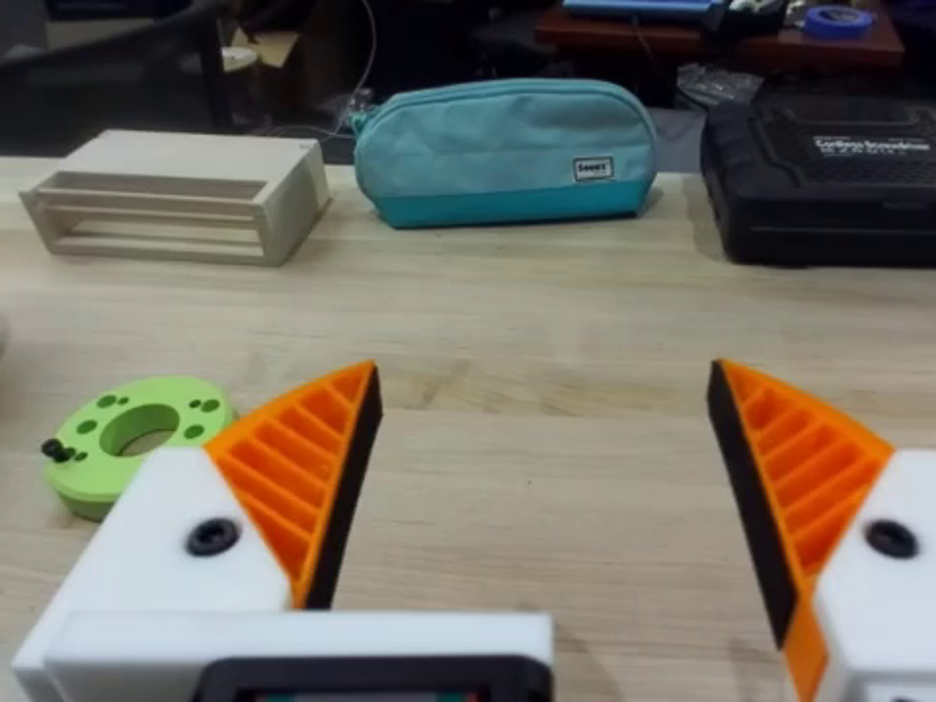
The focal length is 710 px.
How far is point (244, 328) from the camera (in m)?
0.465
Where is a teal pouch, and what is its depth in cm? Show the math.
Position in the image: (511, 145)
Opposite edges: (353, 160), (657, 143)
Size in pixels = √((657 − 353)² + (160 − 143)²) = 304 px
Real size ≈ 23.7 cm
Distance = focal length × real size / size in pixels = 710 × 23.7 / 304 = 55.4 cm
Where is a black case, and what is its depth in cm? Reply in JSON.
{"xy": [880, 176], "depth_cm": 49.5}
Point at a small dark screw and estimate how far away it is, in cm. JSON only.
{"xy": [49, 453], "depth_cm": 34.3}
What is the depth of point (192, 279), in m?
0.509
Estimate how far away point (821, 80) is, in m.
1.364
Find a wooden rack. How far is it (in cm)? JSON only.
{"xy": [178, 192], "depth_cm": 53.2}
